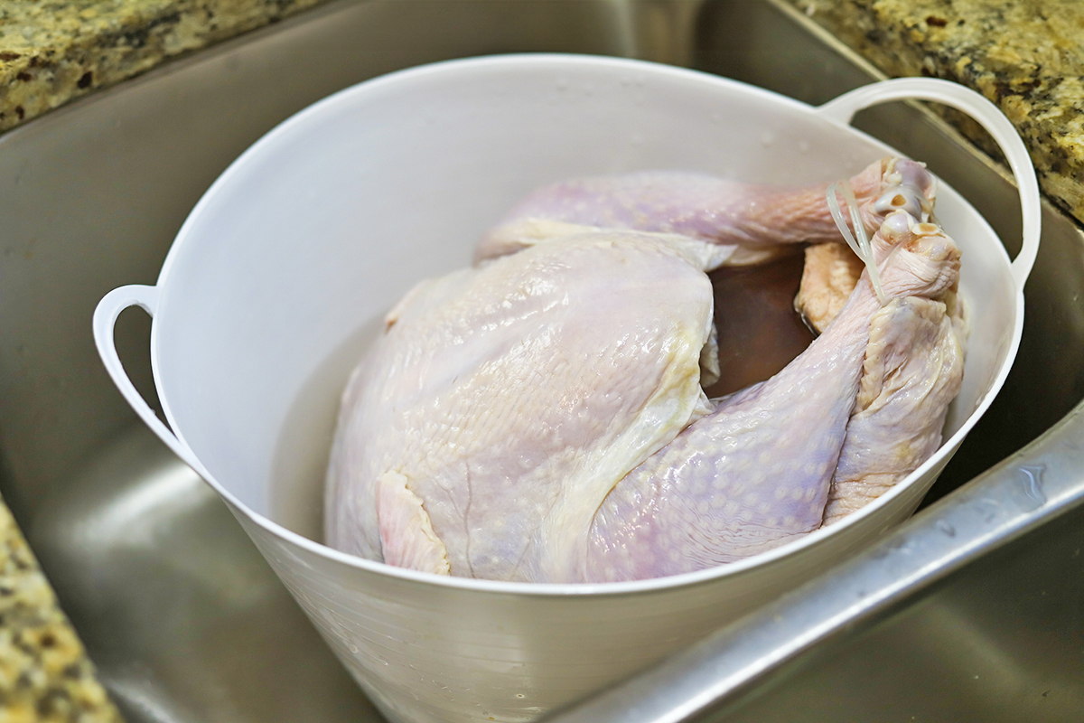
Query: Any idea how wide the raw turkey located at column 620, row 375 is in centimetres? Number only.
Result: 21.2
